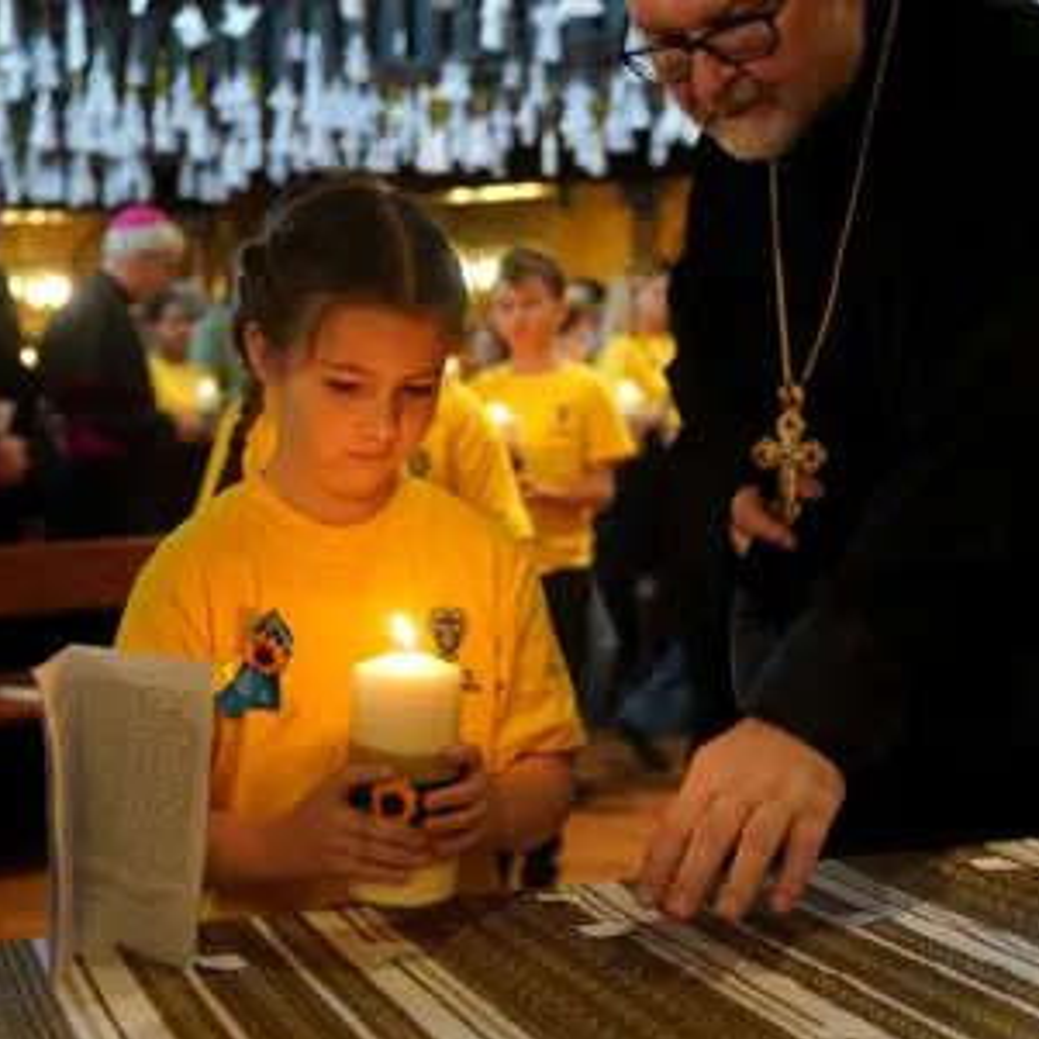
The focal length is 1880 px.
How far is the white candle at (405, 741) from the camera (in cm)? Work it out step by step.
Endpoints: (405, 614), (395, 905)
Physical span ~ 20.1 cm
Apparent span = sqrt((405 - 395)**2 + (905 - 614)**2) = 291 px
Depth = focal length * physical span / apparent span = 1880 * 20.1 / 291 = 129.9 cm
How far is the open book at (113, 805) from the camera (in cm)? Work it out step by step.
Endpoints: (113, 649), (109, 951)
Physical span ~ 19.0 cm
Apparent span = sqrt((113 - 109)**2 + (951 - 649)**2) = 302 px
Depth = focal length * physical span / apparent span = 1880 * 19.0 / 302 = 118.3 cm
